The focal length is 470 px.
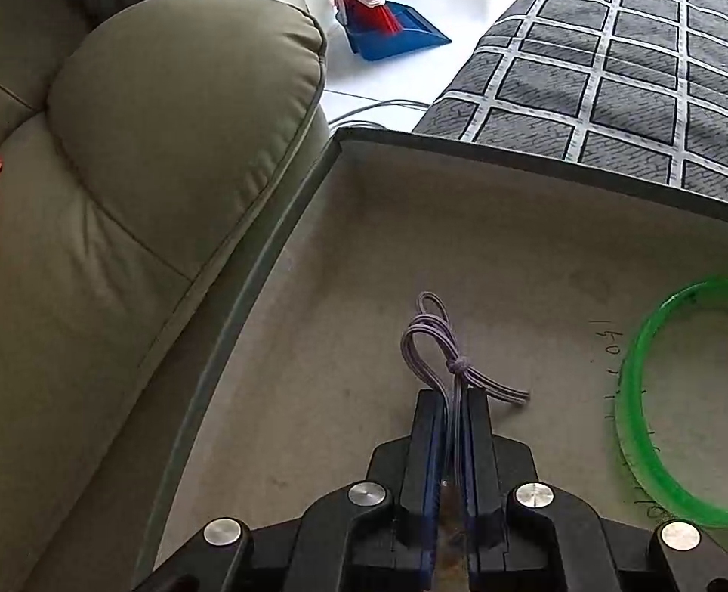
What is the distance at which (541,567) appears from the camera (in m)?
0.063

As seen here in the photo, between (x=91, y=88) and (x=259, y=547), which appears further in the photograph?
(x=91, y=88)

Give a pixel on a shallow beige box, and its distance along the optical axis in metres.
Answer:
[526, 164], 0.128 metres

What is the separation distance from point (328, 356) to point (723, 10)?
31.6 centimetres

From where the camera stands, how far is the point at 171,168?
327mm

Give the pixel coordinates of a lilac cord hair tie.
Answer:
[439, 345]

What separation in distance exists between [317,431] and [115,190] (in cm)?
29.9

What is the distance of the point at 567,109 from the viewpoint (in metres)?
0.174

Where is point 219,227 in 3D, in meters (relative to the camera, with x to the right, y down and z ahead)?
(-0.115, -0.052, 0.353)

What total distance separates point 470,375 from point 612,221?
0.207 feet

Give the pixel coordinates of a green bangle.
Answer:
(630,402)

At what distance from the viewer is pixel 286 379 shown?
13.5 centimetres

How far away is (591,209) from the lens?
12.5cm

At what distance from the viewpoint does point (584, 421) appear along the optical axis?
116mm

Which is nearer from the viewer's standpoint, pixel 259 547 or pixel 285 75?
pixel 259 547

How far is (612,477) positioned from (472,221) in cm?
9.0

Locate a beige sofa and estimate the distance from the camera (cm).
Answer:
(96, 236), 32.5 cm

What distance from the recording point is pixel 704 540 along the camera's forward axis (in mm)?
53

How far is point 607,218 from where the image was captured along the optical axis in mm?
125

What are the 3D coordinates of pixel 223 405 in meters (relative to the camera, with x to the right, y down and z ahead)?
(-0.039, 0.029, 0.120)

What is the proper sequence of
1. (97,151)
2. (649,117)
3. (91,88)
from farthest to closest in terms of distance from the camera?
(91,88), (97,151), (649,117)
